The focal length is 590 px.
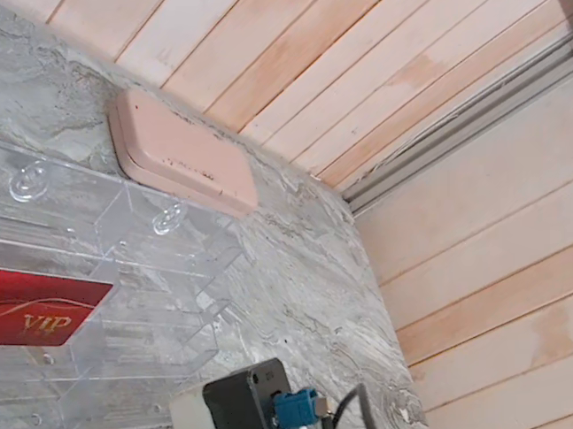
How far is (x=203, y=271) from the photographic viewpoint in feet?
1.64

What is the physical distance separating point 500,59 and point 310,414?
2.395 ft

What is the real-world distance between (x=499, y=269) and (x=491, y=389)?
154 mm

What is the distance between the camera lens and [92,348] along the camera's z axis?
1.182ft

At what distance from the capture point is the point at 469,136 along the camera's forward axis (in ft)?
2.96

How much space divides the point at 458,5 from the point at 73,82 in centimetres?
45.1

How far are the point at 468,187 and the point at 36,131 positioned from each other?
64.1 centimetres

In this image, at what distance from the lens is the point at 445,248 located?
897 mm

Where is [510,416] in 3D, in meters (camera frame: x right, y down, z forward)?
(0.297, 0.257, 0.799)

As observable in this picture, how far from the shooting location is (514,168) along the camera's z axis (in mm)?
877

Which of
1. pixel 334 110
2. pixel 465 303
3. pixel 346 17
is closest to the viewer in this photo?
pixel 346 17

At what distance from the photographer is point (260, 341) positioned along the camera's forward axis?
1.745 ft

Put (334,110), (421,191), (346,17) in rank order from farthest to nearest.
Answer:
(421,191) → (334,110) → (346,17)

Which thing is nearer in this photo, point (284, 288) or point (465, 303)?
point (284, 288)

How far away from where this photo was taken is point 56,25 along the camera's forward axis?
0.54 metres

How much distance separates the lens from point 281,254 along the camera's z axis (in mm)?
644

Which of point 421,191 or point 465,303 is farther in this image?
point 421,191

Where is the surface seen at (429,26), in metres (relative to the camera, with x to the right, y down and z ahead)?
(0.156, -0.188, 0.751)

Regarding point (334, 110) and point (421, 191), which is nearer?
point (334, 110)

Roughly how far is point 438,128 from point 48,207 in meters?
0.65

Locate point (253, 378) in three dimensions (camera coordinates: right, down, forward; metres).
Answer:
(-0.013, 0.058, 0.218)

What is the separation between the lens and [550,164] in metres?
0.85

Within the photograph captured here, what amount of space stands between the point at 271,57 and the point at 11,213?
0.39 metres
